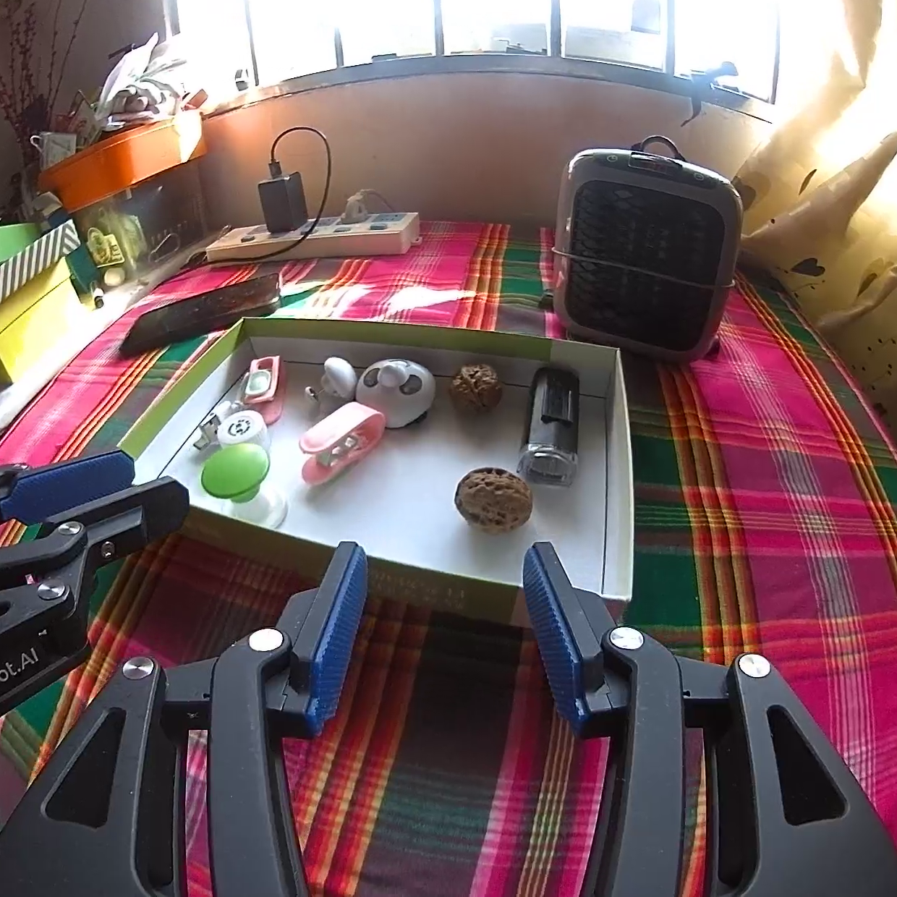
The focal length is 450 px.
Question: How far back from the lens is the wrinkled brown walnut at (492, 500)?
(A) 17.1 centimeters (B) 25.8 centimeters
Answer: (A) 17.1 centimeters

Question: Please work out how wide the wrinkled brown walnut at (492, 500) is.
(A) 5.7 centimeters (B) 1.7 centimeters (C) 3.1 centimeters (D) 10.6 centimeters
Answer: (C) 3.1 centimeters

